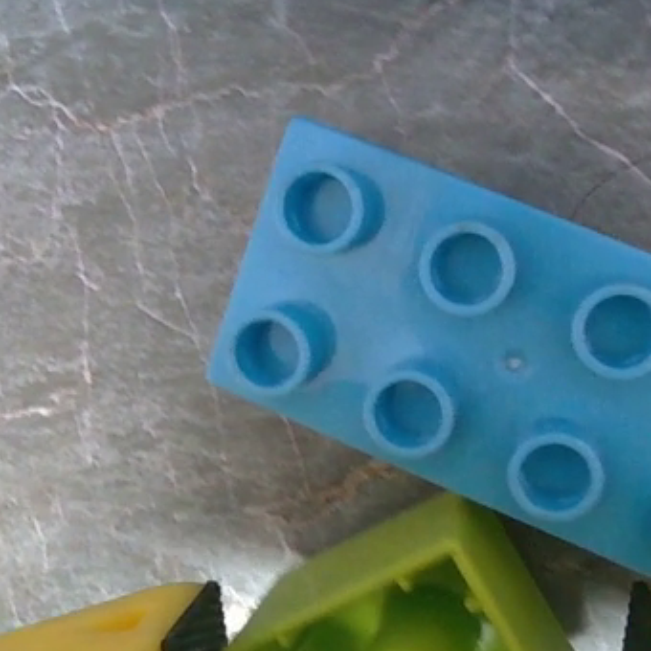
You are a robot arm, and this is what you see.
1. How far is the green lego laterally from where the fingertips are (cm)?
0.1 centimetres right
